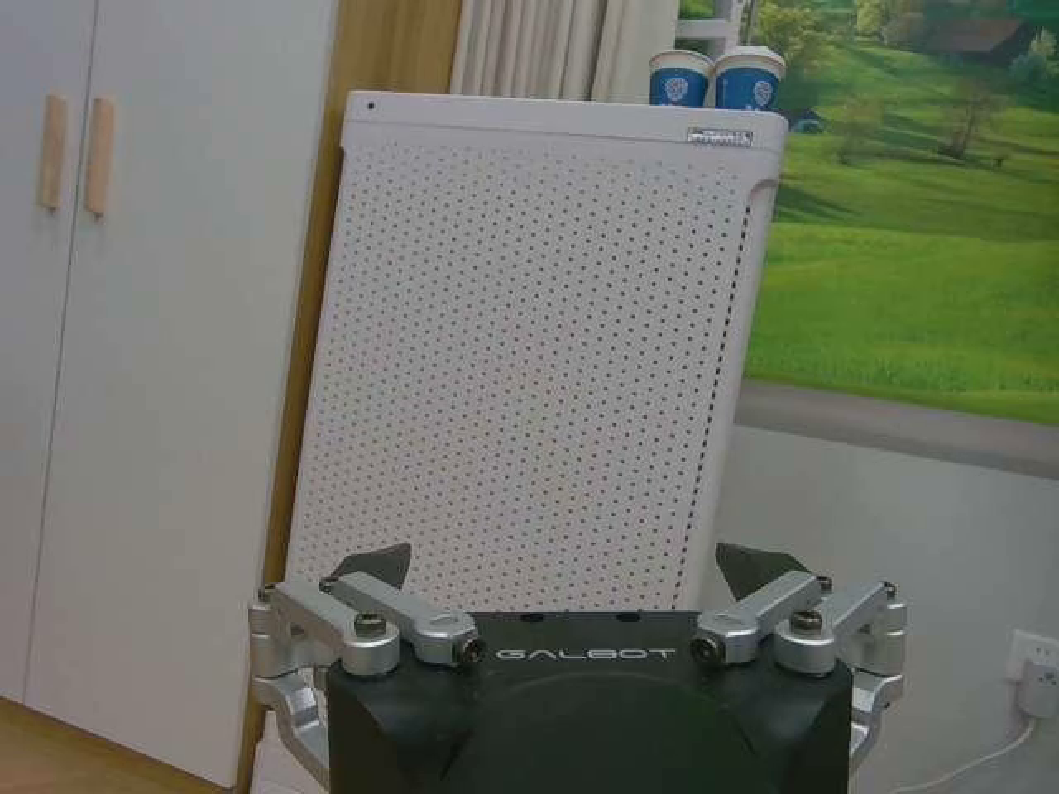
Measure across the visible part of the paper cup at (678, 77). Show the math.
Actual size ≈ 7.3 cm
Edge pixels: (650, 76), (706, 79)
Size in pixels = √((706 − 650)² + (79 − 76)²) = 56 px
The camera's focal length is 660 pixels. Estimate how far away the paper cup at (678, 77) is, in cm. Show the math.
Depth = focal length × actual size ÷ size in pixels = 660 × 7.3 ÷ 56 = 86.0 cm
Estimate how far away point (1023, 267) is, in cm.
104.7
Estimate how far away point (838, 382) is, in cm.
113.2
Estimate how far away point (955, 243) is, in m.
1.073
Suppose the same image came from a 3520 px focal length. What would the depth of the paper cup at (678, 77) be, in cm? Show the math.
Depth = focal length × actual size ÷ size in pixels = 3520 × 7.3 ÷ 56 = 458.9 cm
